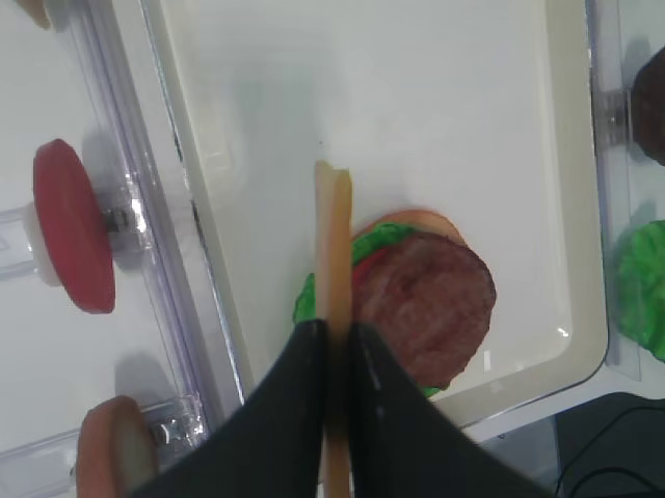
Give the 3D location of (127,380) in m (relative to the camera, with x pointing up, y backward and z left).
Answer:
(-0.088, -0.293, 0.118)

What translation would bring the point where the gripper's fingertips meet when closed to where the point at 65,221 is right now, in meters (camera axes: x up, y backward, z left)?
(0.030, -0.081, 0.106)

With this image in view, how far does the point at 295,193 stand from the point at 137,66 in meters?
0.108

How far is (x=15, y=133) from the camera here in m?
0.258

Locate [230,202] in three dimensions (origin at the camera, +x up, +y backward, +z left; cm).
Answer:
(1.3, -29.2, 6.0)

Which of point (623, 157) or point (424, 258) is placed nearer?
point (424, 258)

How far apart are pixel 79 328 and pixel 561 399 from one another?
32.6cm

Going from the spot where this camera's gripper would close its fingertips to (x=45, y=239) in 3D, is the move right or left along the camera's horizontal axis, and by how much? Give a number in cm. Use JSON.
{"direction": "left", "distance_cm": 11.7}

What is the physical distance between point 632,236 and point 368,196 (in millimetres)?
201

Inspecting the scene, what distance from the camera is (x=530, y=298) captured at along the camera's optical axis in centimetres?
36.2

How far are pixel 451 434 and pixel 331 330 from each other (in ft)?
0.121

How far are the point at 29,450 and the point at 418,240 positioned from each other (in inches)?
9.58

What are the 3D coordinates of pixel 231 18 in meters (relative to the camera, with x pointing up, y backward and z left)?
(0.113, -0.278, 0.056)

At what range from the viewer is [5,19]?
9.82 inches

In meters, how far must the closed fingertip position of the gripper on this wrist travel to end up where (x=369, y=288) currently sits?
0.158

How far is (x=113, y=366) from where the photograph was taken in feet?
0.948

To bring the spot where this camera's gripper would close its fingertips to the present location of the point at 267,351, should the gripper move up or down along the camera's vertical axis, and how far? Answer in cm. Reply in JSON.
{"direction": "down", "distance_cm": 4.9}

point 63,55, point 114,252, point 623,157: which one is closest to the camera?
point 63,55

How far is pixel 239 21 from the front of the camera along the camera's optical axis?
0.915ft

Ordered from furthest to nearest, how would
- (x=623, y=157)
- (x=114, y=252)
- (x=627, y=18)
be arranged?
(x=623, y=157) > (x=627, y=18) > (x=114, y=252)

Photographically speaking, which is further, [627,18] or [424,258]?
[627,18]

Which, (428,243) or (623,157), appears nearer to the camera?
(428,243)

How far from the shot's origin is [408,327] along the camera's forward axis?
0.287 m

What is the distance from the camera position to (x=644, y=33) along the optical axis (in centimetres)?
33.8

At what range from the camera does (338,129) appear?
0.993ft

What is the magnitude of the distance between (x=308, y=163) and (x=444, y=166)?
0.089 m

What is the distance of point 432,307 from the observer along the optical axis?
0.956 ft
